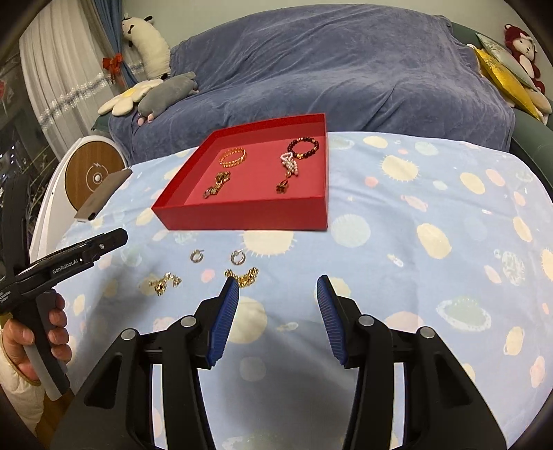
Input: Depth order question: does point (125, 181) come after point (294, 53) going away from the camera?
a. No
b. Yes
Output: a.
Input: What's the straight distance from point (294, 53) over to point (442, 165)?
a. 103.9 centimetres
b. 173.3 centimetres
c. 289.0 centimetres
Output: a.
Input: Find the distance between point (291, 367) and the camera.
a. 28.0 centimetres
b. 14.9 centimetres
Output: b.
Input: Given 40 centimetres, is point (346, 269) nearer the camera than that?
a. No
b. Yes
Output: b.
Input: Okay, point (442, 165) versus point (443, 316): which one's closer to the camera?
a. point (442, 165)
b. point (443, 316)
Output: b.
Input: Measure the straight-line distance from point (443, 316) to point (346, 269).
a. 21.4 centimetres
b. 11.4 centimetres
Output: b.
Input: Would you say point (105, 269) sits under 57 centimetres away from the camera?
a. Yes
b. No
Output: a.
